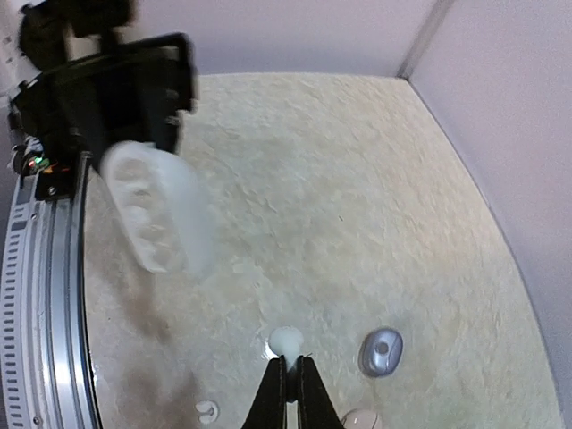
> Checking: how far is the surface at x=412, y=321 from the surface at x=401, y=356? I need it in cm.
5.3cm
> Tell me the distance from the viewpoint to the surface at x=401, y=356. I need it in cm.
35.4cm
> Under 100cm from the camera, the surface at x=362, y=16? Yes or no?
yes
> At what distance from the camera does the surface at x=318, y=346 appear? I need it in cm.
34.3cm
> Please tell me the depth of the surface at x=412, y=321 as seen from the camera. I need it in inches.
15.0in
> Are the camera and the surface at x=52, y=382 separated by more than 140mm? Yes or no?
yes
